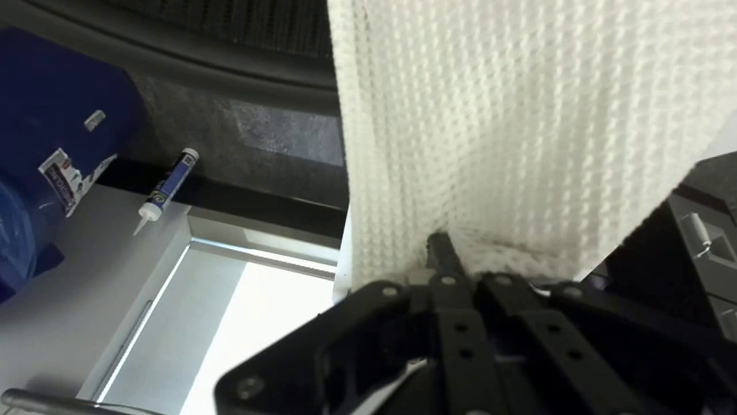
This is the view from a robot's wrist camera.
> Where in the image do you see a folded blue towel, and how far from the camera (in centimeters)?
I can't answer that: there isn't a folded blue towel in the photo.
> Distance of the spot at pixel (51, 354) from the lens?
111.9 cm
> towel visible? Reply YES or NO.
YES
